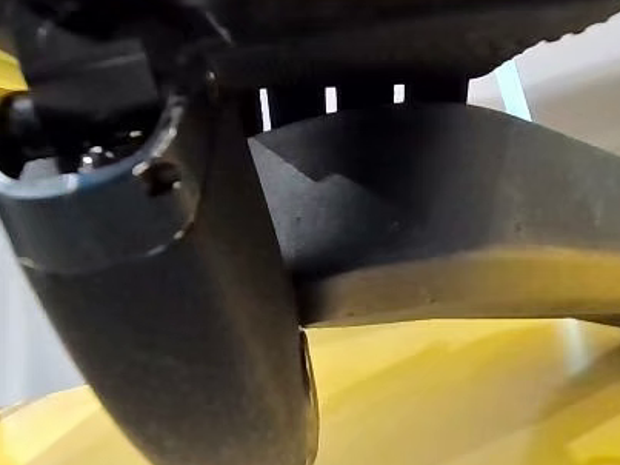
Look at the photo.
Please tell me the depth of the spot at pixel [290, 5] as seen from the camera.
62 mm
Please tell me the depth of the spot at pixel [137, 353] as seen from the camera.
71 mm
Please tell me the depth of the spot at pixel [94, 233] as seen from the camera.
61 mm
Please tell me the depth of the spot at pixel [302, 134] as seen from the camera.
99 mm
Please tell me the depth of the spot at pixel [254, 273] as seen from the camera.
74 mm
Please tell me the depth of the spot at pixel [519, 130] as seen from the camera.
101 mm
